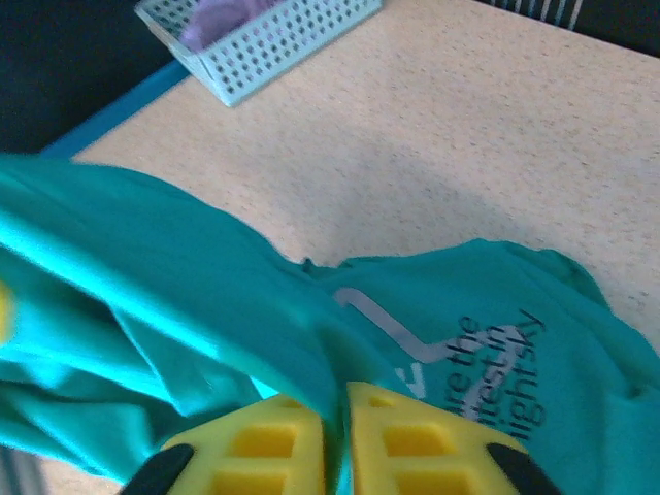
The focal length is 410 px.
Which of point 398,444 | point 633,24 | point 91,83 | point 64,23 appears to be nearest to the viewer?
point 398,444

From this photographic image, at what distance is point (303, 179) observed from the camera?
439 mm

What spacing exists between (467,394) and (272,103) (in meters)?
0.413

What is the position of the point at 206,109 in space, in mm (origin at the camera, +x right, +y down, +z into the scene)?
(-167, -190, 540)

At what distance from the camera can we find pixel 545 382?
262 mm

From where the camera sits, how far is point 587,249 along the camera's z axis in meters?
0.333

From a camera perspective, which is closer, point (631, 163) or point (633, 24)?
point (631, 163)

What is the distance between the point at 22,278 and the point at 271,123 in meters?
0.439

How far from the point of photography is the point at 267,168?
0.459 metres

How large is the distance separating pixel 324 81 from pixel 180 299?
0.493 m

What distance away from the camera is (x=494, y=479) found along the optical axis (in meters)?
0.055

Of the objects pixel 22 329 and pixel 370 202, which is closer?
pixel 22 329

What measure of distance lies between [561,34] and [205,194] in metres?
0.455

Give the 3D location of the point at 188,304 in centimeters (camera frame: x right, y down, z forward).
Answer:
(-2.8, 1.1, 8.0)

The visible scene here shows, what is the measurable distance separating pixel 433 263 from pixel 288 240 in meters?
0.157

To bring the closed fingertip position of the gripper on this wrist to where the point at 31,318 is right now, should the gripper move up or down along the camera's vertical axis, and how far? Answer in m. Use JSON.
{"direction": "up", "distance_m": 0.020}

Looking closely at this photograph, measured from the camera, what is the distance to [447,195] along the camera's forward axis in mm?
390

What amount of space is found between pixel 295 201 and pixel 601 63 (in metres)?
0.364

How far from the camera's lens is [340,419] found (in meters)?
0.079

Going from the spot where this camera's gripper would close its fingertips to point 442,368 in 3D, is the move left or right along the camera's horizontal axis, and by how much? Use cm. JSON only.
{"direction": "right", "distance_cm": 7.5}

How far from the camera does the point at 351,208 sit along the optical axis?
15.96 inches

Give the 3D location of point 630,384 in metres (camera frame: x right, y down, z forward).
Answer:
(0.186, 0.082, 0.248)

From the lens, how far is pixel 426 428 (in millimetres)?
71

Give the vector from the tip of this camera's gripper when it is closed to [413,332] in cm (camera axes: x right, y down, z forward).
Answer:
(5.6, 2.2, 19.0)

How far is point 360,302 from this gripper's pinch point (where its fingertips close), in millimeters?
201

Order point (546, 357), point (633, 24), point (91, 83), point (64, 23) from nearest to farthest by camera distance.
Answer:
point (546, 357) → point (633, 24) → point (64, 23) → point (91, 83)

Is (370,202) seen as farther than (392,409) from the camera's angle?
Yes
